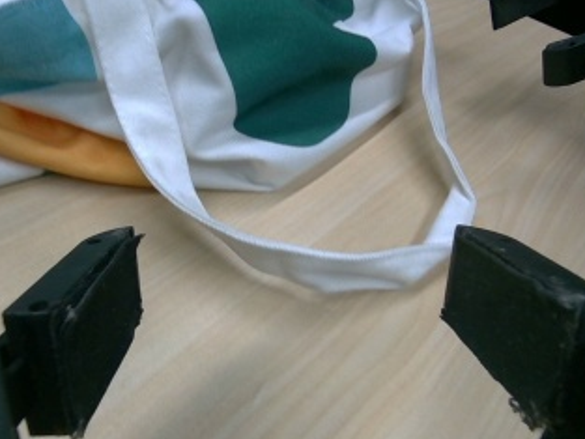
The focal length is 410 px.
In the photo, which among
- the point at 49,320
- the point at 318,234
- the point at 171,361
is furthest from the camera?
the point at 318,234

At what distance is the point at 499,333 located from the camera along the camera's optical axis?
80mm

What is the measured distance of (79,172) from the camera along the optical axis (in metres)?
0.174

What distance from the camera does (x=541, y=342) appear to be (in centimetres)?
7.0

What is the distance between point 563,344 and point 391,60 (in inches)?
8.37

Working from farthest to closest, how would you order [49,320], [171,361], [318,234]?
1. [318,234]
2. [171,361]
3. [49,320]

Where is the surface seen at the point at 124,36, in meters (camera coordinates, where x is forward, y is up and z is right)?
(0.158, 0.074, -0.068)

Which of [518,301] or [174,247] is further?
[174,247]

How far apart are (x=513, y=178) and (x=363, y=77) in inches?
4.40

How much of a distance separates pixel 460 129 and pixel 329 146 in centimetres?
11.7

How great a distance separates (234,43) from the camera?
17.0 cm

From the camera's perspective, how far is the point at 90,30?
0.515 feet

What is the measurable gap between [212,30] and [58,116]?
0.079 metres

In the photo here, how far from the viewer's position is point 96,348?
72mm

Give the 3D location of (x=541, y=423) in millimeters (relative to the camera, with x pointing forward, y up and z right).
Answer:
(70, -34, 41)

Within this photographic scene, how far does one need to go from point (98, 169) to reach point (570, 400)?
17.8cm

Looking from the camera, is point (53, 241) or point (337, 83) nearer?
point (53, 241)

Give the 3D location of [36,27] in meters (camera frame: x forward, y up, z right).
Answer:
(0.146, 0.073, -0.097)

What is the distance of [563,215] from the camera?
24.6 centimetres

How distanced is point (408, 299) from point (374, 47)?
0.135m

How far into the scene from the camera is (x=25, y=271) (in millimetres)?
149

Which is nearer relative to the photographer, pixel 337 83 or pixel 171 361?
pixel 171 361

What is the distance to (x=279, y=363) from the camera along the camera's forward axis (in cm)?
15.0
